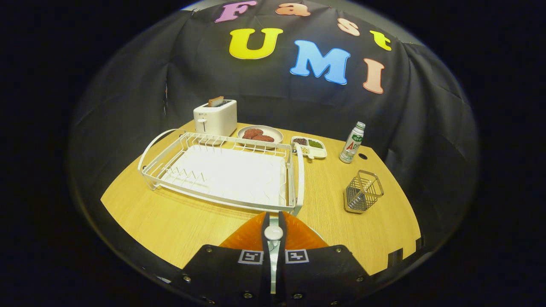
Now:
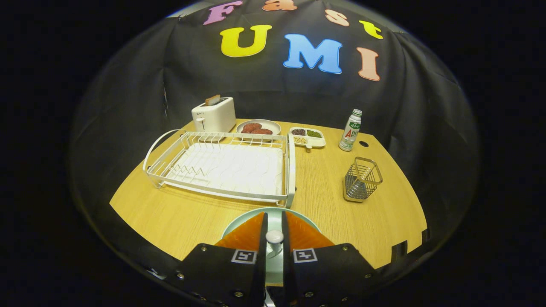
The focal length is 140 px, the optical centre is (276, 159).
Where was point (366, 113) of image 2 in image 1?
[368, 126]
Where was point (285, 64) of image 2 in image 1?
[291, 70]
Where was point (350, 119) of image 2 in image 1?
[353, 132]
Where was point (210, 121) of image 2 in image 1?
[212, 123]
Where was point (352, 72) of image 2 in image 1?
[357, 84]
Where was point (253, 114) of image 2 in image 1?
[254, 119]
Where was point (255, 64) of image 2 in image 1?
[261, 68]
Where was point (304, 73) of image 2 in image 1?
[309, 81]
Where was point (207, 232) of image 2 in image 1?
[206, 240]
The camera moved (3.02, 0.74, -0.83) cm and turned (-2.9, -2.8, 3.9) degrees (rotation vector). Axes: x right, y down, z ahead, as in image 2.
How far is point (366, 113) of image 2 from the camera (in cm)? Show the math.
In image 1: (368, 126)
Lens distortion: too large to triangulate
Estimated depth ≈ 75.9 cm
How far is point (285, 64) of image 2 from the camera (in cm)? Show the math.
In image 1: (291, 70)
Lens distortion: too large to triangulate
Estimated depth ≈ 62.2 cm
